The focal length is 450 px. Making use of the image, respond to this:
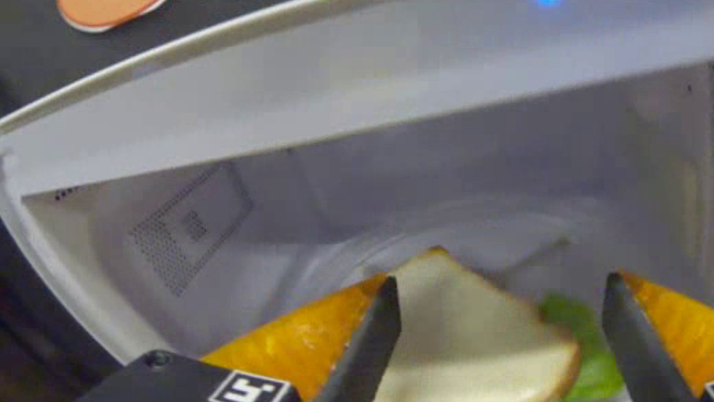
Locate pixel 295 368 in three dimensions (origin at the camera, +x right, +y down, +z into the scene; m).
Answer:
(-0.018, 0.048, 0.105)

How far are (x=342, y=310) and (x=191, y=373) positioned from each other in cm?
5.8

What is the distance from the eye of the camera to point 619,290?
123mm

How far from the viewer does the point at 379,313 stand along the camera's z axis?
0.456ft

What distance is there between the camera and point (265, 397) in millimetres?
85

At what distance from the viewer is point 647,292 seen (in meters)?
0.12

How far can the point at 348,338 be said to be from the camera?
0.12 metres

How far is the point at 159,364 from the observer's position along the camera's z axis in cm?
9.3

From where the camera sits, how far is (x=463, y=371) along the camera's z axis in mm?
187

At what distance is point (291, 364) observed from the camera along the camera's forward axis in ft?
0.35

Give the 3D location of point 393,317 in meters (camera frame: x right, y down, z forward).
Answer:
(0.010, 0.046, 0.150)

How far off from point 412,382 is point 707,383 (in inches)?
5.46

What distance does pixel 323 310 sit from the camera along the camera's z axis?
0.14 m

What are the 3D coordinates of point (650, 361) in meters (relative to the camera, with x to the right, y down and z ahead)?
(0.067, 0.051, 0.086)
